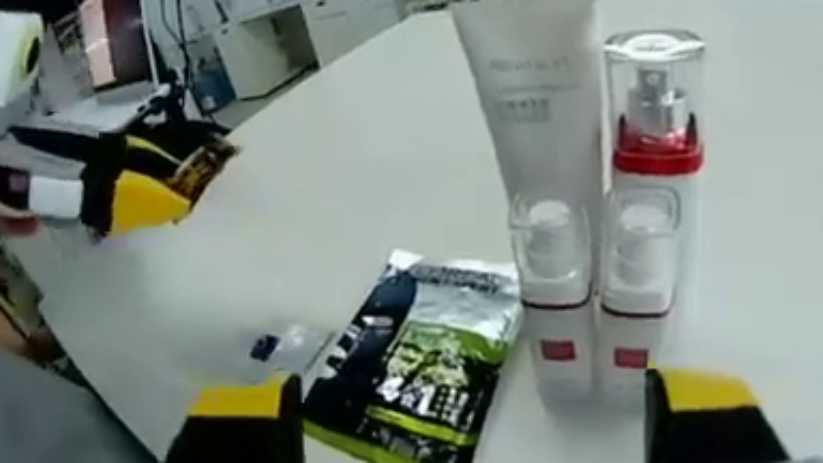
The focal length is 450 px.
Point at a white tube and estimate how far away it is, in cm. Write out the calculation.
Pixel: (530, 46)
Endpoints: (486, 120), (600, 112)
Apparent size = √((600 - 486)² + (120 - 112)²) = 114 px
Real size ≈ 4.8 cm
Depth = focal length · real size / apparent size = 450 · 4.8 / 114 = 18.9 cm
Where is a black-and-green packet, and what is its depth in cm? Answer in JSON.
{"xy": [401, 395], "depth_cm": 23.2}
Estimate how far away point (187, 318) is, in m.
0.32
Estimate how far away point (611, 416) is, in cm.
19.7
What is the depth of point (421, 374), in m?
0.24
